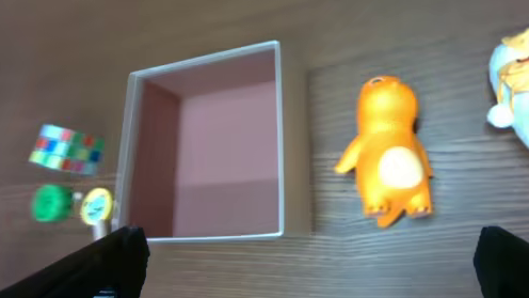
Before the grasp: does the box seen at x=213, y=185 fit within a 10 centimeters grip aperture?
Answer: No
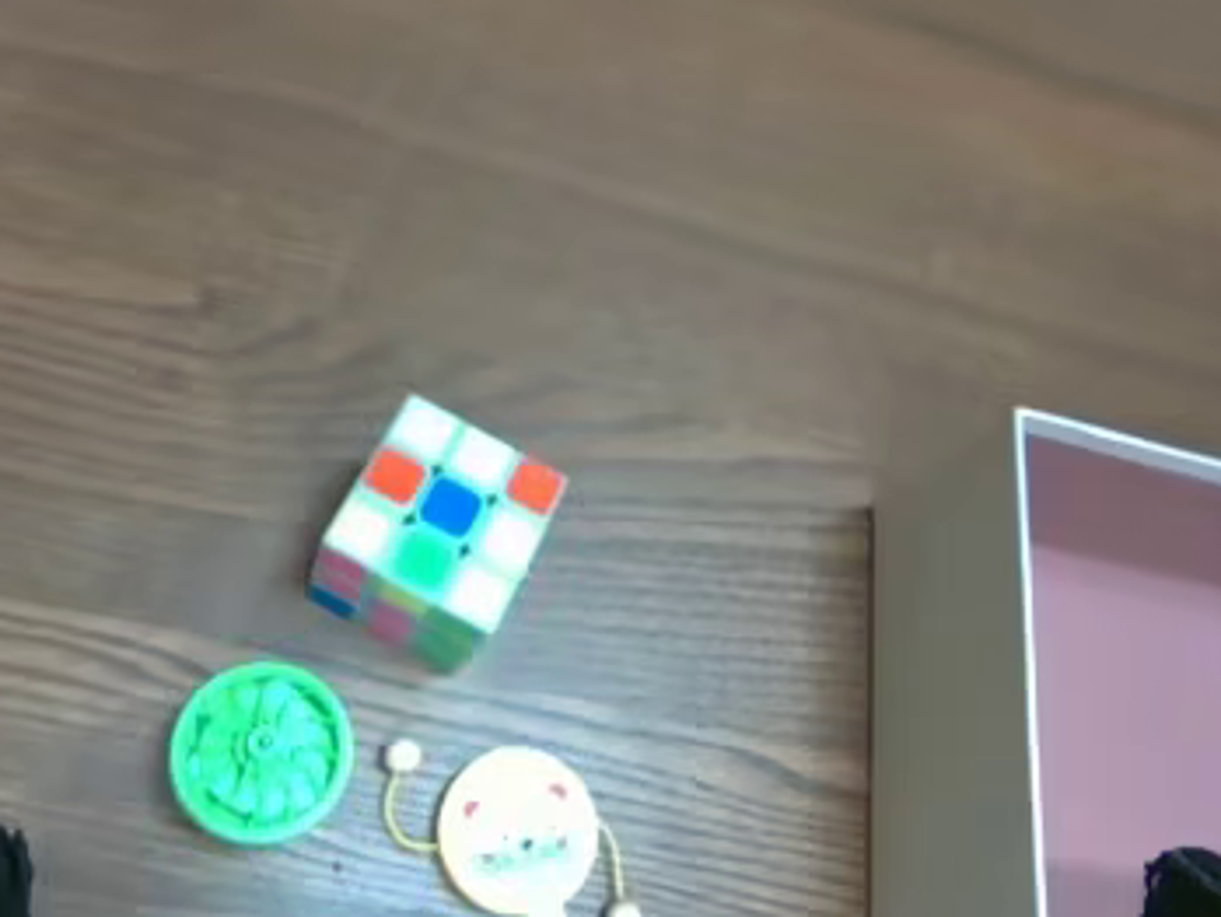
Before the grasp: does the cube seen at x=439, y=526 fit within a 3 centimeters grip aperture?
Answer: No
